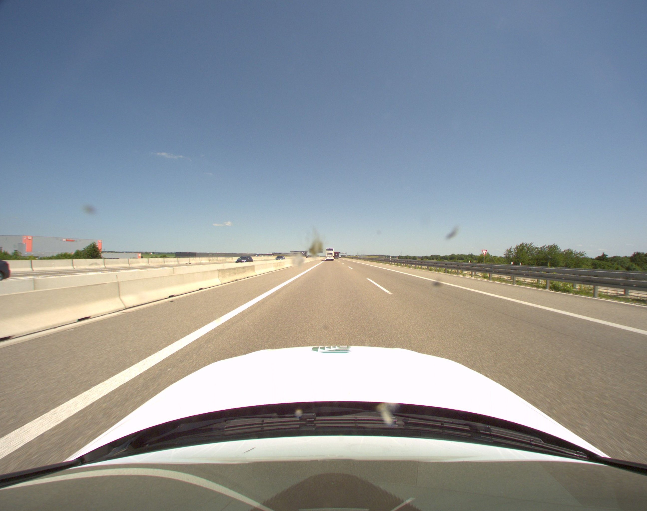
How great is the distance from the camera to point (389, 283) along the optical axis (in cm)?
1278

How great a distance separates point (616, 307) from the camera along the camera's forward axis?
6863 mm

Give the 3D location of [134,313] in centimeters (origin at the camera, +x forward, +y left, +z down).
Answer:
(652, 520, 158)

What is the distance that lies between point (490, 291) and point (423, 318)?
593 cm

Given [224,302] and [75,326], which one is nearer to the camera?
[75,326]

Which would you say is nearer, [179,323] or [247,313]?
[179,323]

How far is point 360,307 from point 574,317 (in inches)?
202

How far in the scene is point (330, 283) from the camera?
13.0 metres

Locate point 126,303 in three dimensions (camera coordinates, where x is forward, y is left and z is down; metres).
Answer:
(7.15, 5.94, 1.43)

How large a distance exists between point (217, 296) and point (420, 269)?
21052mm

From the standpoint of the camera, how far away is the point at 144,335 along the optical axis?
15.5 feet

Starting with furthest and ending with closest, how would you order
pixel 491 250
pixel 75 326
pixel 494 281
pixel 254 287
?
pixel 491 250 → pixel 494 281 → pixel 254 287 → pixel 75 326

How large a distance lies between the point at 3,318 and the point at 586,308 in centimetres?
1343

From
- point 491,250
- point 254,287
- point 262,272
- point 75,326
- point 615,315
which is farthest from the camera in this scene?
point 491,250

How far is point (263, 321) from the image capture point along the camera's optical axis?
18.8 ft

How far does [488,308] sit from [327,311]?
14.8ft

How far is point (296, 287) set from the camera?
11.8 meters

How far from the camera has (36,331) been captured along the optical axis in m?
4.93

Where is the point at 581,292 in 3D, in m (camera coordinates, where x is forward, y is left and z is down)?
(10.22, -10.70, 1.61)

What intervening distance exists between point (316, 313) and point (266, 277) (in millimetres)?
11687

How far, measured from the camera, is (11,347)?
4.06m

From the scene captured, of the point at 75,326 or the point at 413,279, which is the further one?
the point at 413,279

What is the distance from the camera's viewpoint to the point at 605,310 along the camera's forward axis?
645 cm
